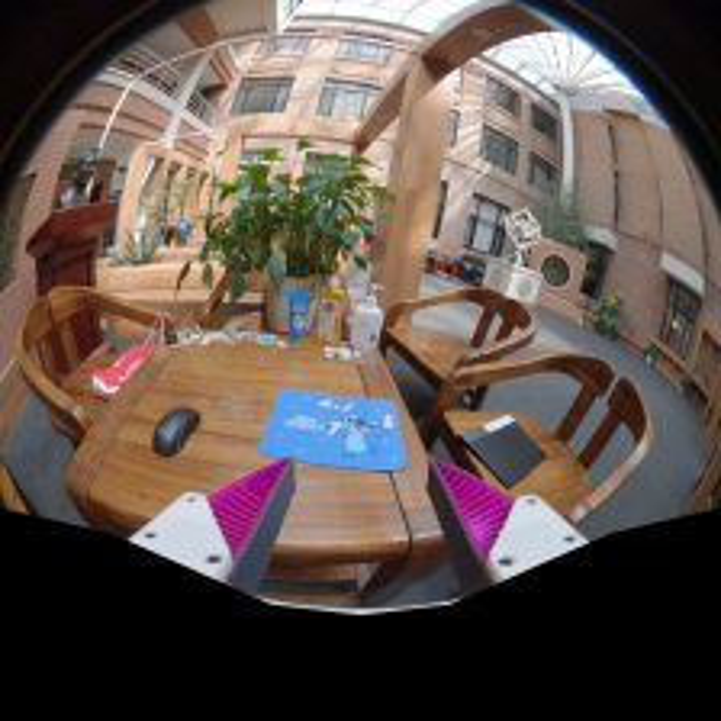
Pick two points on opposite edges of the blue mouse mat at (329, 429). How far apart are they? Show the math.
Real span ≈ 25.7 cm
Endpoints: (268, 422), (403, 439)
Span in the image = sqrt((403 - 268)^2 + (439 - 422)^2) = 136 px
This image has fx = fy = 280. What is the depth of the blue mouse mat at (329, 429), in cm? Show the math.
Distance = focal length * real span / span in the image = 280 * 25.7 / 136 = 52.9 cm
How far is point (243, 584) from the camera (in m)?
0.063
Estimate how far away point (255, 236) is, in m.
1.042
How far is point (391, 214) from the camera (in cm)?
168.4
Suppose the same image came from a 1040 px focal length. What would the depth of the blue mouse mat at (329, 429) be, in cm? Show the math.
Distance = focal length * real span / span in the image = 1040 * 25.7 / 136 = 196.5 cm
